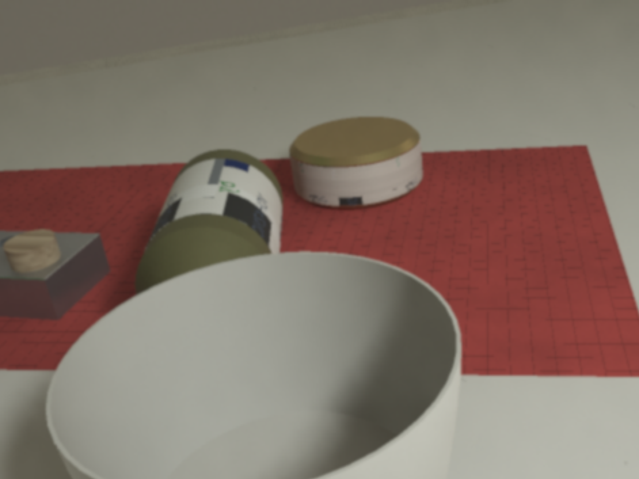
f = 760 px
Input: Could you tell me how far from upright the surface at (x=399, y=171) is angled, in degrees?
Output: 0
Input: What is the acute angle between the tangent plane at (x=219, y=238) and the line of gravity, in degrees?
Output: 51
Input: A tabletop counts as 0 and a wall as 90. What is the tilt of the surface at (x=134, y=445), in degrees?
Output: 79
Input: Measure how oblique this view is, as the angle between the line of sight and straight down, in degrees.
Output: 64
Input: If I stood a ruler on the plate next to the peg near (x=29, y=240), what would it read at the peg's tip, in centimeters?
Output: 1.2
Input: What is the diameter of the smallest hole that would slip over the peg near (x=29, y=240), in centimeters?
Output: 2.5
